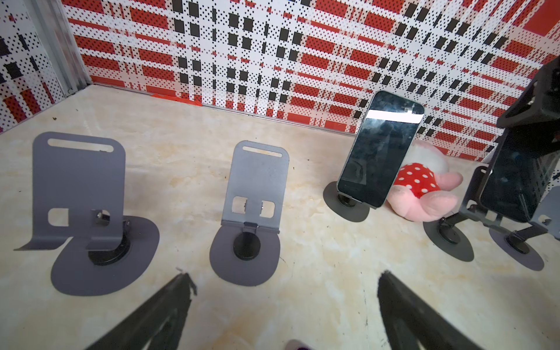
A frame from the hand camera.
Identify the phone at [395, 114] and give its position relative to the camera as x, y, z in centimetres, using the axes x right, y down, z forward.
[15.2, -7.4, 27.1]

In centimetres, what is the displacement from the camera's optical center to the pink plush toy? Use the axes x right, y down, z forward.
[21.9, 3.9, 31.6]

